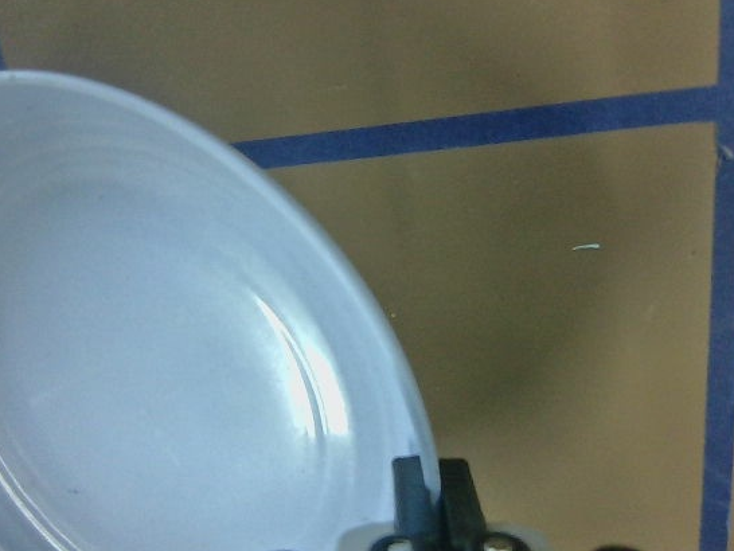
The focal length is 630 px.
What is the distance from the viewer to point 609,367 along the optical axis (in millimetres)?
212

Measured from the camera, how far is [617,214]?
0.195 m

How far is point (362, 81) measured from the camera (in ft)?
0.648

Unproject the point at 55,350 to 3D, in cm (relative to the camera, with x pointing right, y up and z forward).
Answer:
(-9.7, -2.3, 19.8)

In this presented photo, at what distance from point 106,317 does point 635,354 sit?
17.0 centimetres

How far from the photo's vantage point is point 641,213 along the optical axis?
0.194 m

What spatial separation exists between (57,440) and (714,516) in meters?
0.231

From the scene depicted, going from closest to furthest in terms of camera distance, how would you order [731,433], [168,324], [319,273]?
[319,273] < [168,324] < [731,433]

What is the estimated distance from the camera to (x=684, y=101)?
0.181 meters

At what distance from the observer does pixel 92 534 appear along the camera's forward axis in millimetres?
215

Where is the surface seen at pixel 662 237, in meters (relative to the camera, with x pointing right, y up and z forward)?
(0.093, 0.012, 0.195)

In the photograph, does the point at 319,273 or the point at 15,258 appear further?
the point at 15,258

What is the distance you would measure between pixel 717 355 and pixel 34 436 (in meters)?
0.228

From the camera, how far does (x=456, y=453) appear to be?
0.235 m

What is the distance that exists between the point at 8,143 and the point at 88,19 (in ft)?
0.208

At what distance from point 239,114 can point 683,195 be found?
0.472 feet

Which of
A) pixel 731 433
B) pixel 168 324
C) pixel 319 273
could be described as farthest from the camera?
pixel 731 433

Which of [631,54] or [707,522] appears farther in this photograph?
[707,522]

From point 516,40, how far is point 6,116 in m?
0.141

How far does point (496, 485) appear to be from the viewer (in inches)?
9.28

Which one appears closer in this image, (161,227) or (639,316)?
(161,227)

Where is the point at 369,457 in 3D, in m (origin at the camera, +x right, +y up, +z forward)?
(0.001, -0.051, 0.176)

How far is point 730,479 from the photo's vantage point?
0.711 ft
